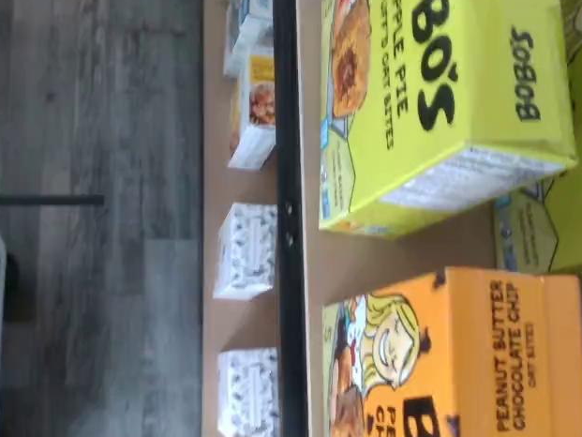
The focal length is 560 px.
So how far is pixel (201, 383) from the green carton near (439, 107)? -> 867 mm
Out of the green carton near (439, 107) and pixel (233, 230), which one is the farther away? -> pixel (233, 230)
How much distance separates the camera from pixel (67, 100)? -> 1058 mm
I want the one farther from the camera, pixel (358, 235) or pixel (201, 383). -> pixel (201, 383)
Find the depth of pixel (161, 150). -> 1073 mm
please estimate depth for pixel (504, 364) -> 177 mm
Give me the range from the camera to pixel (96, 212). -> 1016 mm
